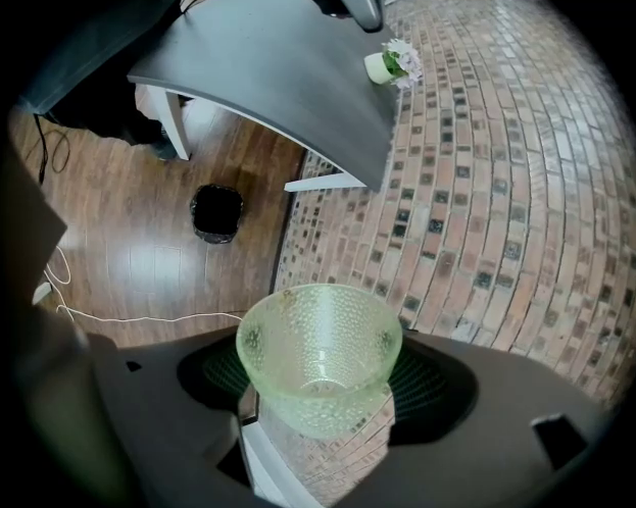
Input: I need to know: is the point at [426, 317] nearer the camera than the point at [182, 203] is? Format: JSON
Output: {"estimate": true}
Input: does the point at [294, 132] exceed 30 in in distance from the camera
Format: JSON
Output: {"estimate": false}
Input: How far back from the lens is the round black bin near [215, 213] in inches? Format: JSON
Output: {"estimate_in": 31.2}
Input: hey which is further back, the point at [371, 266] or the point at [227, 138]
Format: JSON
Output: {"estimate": "point at [227, 138]"}
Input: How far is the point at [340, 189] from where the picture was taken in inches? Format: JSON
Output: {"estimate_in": 29.3}
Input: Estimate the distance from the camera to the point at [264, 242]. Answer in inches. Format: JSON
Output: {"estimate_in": 44.3}
